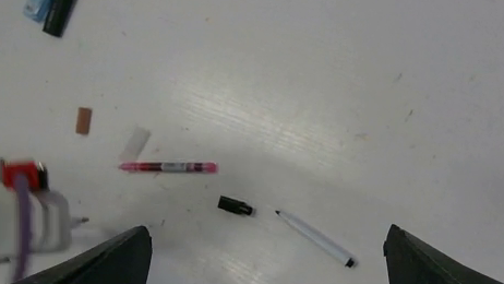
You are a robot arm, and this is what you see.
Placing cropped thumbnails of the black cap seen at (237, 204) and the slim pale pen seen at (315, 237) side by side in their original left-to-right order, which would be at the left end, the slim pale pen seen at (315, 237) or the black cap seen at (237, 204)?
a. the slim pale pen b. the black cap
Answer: b. the black cap
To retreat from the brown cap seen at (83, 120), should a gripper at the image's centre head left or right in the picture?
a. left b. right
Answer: b. right
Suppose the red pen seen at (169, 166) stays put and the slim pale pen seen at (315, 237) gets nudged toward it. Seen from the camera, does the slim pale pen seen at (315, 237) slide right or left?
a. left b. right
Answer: a. left
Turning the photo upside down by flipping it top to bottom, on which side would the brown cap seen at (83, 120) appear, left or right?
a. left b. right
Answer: a. left
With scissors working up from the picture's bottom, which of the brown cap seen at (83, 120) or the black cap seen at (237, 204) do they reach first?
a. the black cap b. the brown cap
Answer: a. the black cap
